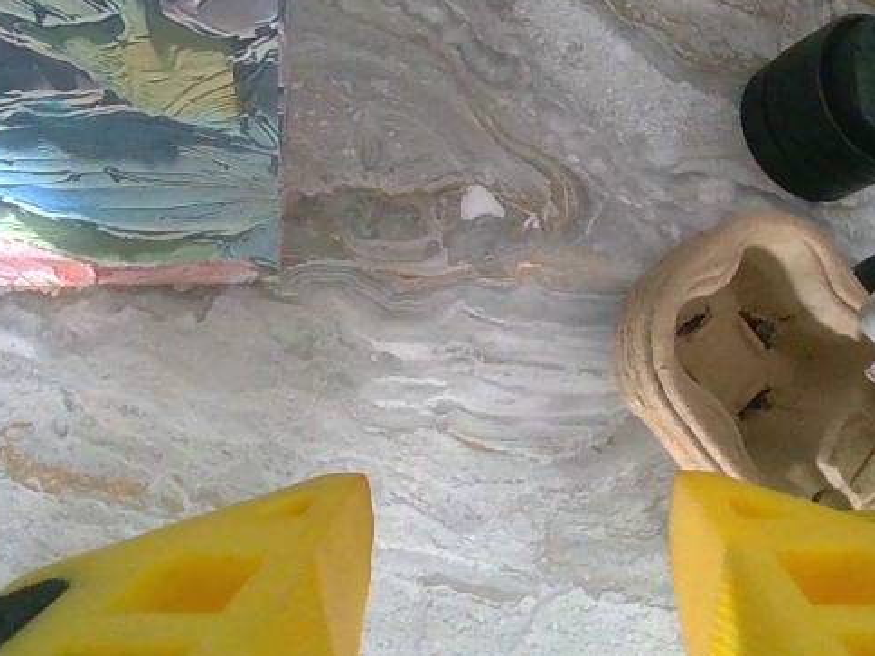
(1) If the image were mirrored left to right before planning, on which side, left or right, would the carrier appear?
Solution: left
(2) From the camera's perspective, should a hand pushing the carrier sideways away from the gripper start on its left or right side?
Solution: left
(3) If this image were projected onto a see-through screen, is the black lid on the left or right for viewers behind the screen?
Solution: left
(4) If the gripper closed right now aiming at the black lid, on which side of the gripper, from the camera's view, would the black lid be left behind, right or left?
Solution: right
